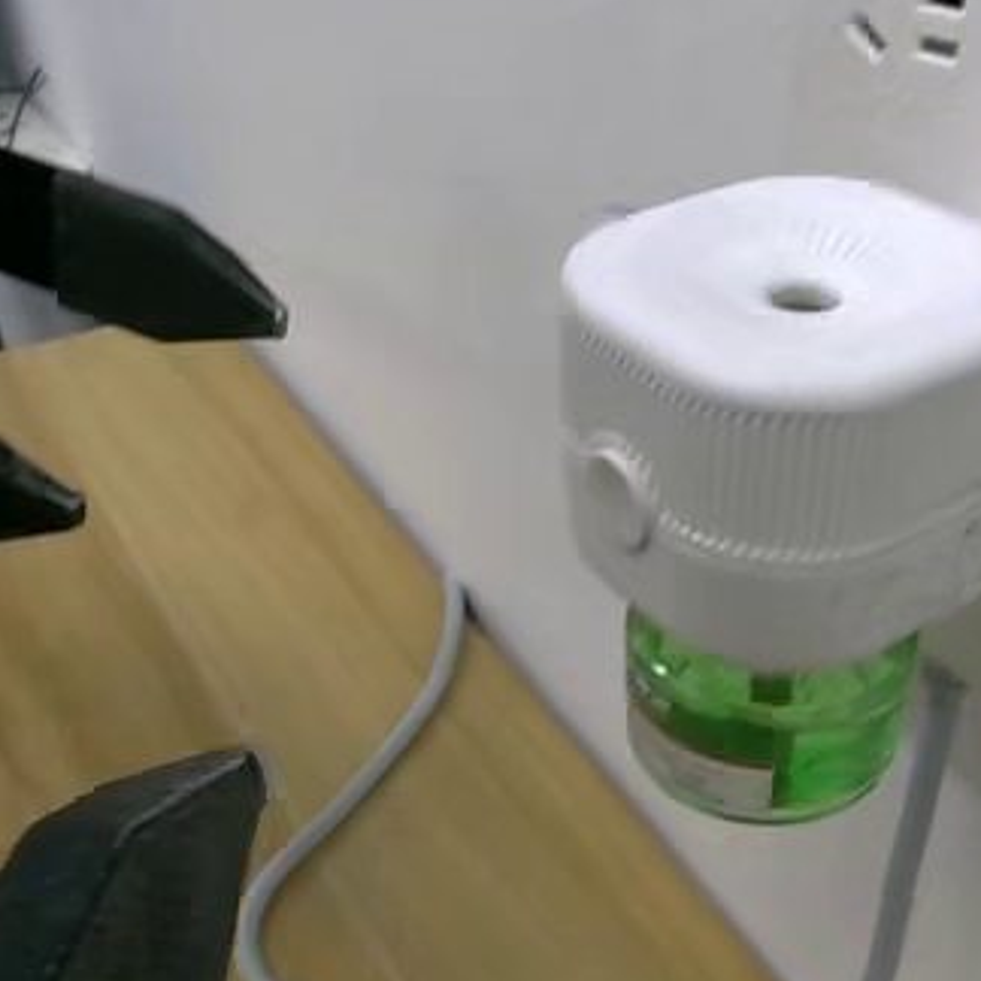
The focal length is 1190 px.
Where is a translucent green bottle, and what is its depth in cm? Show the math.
Pixel: (749, 746)
Edge pixels: (630, 709), (897, 738)
Apparent size = √((897 - 630)² + (738 - 709)²) = 269 px
Real size ≈ 4.1 cm
Distance from the camera = focal length · real size / apparent size = 1190 · 4.1 / 269 = 18.1 cm
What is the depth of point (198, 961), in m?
0.085
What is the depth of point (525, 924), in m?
0.353
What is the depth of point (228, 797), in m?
0.094
